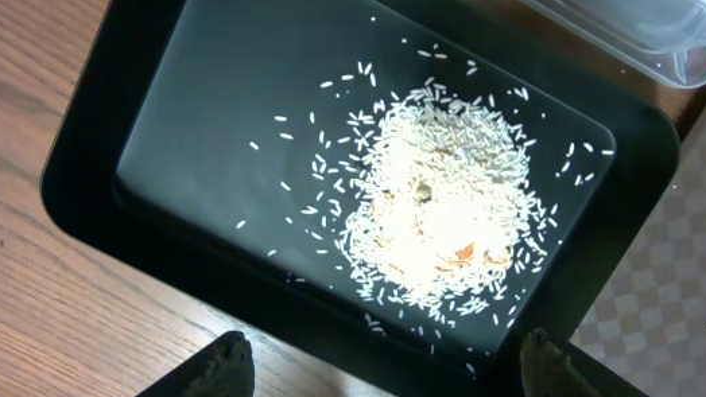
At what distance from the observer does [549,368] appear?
7.8 centimetres

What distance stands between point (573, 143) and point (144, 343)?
11.14 inches

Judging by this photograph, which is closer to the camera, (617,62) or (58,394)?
(617,62)

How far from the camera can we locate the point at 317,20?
23.6cm

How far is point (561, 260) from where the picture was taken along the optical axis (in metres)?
0.244

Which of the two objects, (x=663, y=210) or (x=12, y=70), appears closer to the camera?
(x=663, y=210)

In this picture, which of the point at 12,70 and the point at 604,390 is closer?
the point at 604,390

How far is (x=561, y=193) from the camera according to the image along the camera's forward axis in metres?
0.239

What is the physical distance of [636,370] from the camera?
0.252 m

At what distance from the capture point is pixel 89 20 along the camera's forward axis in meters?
0.252

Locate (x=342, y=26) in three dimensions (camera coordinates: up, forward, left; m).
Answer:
(0.093, 0.235, 0.005)

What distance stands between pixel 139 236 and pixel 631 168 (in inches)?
10.75

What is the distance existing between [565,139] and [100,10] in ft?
0.877

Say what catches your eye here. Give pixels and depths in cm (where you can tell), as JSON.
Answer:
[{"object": "shallow black tray", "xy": [220, 117], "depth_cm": 25.0}, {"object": "clear container", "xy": [650, 23]}]

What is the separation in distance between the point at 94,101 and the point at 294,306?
14.9cm

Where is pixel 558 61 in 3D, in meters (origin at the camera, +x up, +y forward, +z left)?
(0.067, 0.205, -0.100)

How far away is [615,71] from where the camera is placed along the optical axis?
8.92 inches

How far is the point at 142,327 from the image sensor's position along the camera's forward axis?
0.279 metres
